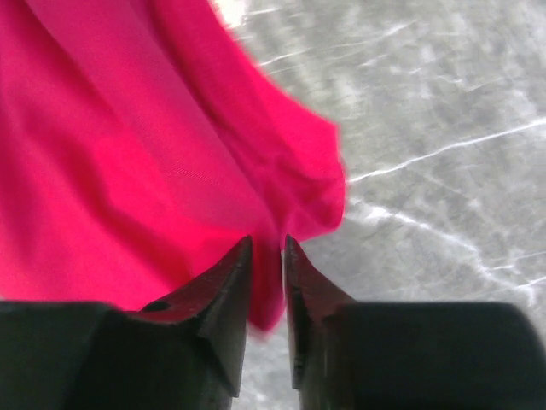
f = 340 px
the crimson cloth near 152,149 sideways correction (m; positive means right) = -0.057
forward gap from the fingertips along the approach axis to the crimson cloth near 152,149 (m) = 0.043
